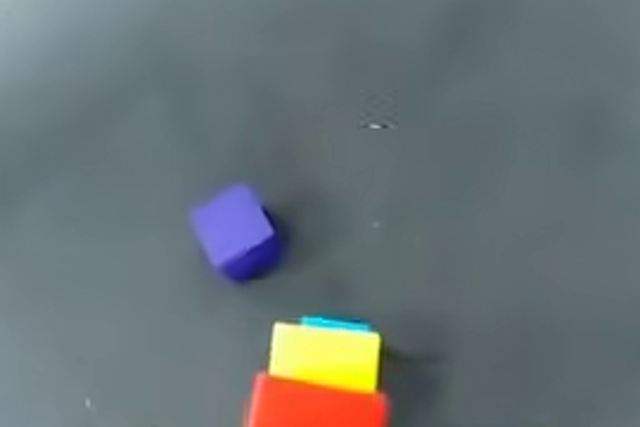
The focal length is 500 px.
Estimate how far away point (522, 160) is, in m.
0.251
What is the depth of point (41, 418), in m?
0.221
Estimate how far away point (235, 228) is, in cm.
21.4
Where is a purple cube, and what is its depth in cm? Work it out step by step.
Location: (233, 226)
Opposite edges: (217, 195), (256, 274)
Span in pixels = √((256 - 217)² + (274 - 195)²) = 88 px
Real span ≈ 4.0 cm
Depth = focal length × real span / span in pixels = 500 × 4.0 / 88 = 22.7 cm
